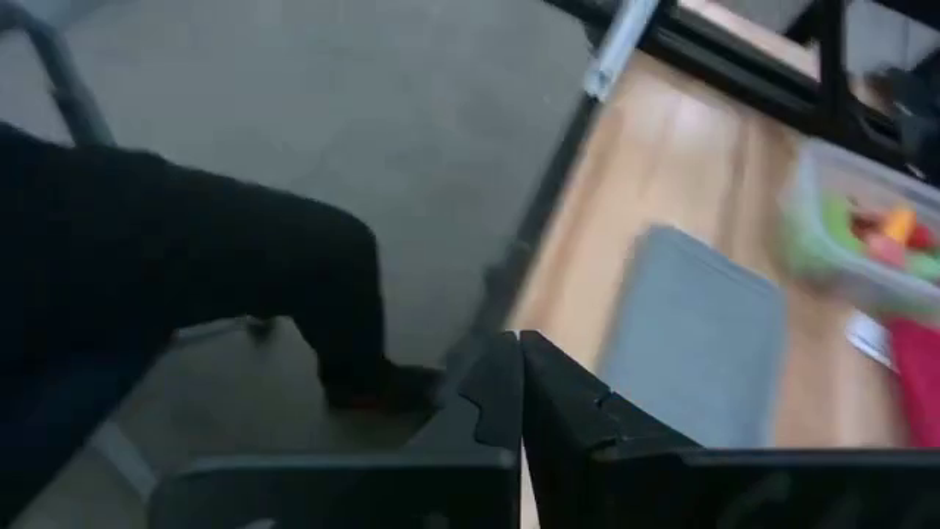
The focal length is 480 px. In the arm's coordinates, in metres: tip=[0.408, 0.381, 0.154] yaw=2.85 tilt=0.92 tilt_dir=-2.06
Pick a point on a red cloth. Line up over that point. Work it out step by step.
Red cloth: pixel (915, 338)
Where the gripper would land: (410, 459)
Offset right in the picture ≈ 0.377 m
Offset up in the picture ≈ 0.100 m
Picture right, in the arm's axes = (cos(yaw), sin(yaw)) = (cos(2.85), sin(2.85)) = (-0.958, 0.287)
Picture up, in the arm's axes = (-sin(yaw), cos(yaw)) = (-0.287, -0.958)
Move = offset right · picture right + offset up · picture up = 0.377 · (-0.958, 0.287) + 0.100 · (-0.287, -0.958) = (-0.390, 0.012) m
Target = tip + move = (0.408, 0.381) + (-0.390, 0.012) = (0.018, 0.393) m
Length of the move = √((-0.390)² + 0.012²) = 0.390 m
Lined up before the move (within 0.02 m)? 0.390 ≥ 0.02, so no
